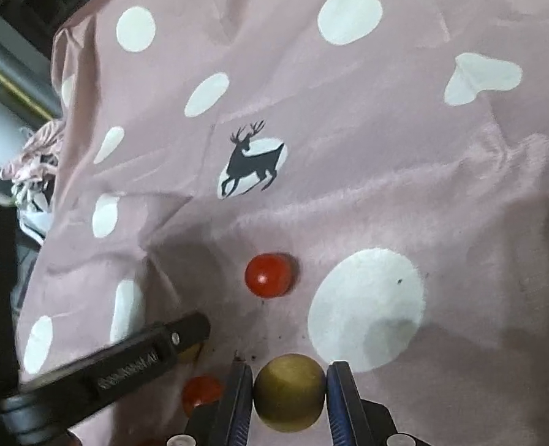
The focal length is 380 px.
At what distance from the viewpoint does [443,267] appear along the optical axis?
18.3cm

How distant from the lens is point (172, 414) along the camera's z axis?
8.61 inches

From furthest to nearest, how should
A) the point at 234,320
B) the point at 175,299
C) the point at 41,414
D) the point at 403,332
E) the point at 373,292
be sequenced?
the point at 175,299 > the point at 234,320 > the point at 373,292 > the point at 403,332 > the point at 41,414

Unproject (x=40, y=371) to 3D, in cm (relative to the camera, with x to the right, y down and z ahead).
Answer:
(-25.7, 15.0, 33.0)

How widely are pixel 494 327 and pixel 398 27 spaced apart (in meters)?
0.28

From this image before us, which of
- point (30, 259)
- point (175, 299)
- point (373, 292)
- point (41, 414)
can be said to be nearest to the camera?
point (41, 414)

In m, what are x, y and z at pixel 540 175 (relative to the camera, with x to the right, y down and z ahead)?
(0.130, -0.028, 0.153)

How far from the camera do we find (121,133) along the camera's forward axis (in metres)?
0.54

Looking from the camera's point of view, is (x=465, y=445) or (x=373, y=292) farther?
(x=373, y=292)

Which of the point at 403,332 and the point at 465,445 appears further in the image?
the point at 403,332

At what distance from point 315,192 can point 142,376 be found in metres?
0.14

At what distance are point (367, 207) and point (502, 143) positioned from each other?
83 millimetres

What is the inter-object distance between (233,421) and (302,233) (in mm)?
152

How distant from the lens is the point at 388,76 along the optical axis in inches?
11.32

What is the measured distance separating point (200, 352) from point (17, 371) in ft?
0.46

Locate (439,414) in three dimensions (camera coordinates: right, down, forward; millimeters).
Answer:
(74, 84, 142)

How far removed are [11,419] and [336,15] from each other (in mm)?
404

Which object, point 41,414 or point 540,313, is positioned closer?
point 41,414

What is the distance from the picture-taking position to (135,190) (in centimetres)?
40.0

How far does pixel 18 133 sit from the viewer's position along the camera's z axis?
3.022 ft

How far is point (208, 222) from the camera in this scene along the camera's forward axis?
259 millimetres

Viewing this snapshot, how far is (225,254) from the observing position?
0.827 feet

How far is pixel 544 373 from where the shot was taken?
4.65 inches
